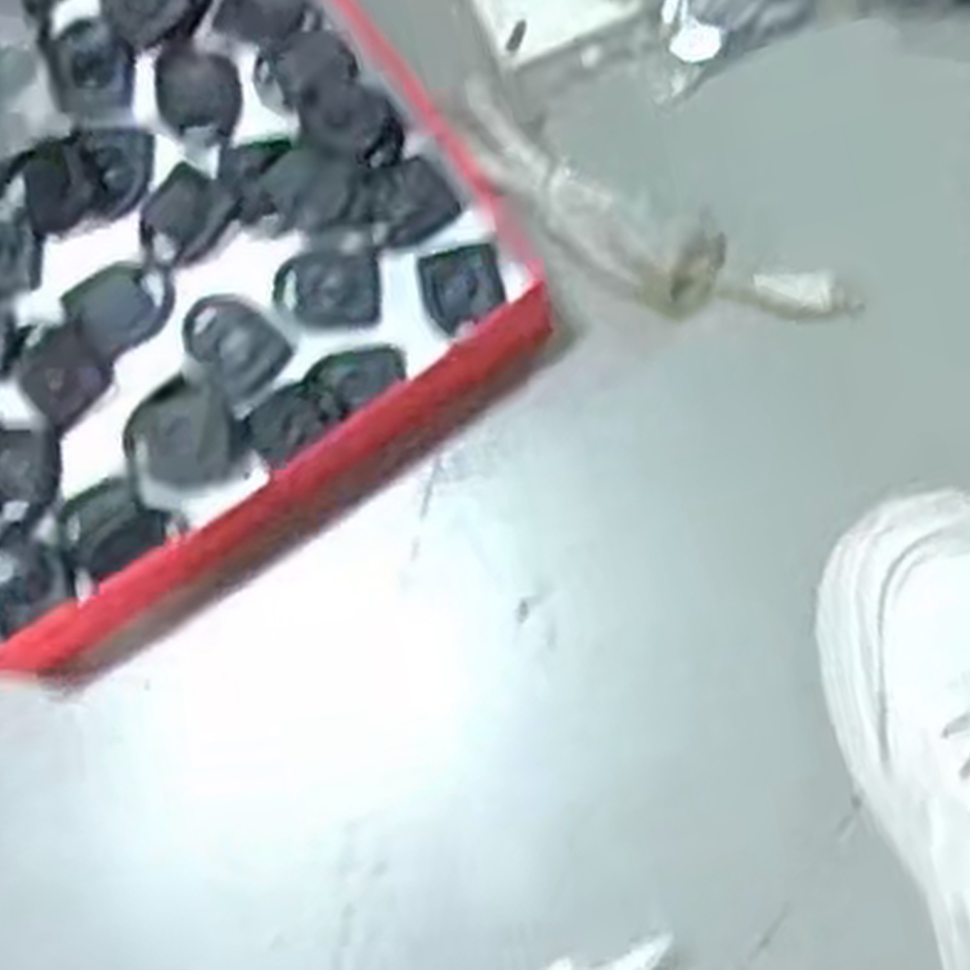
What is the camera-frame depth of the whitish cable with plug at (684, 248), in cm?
61.7
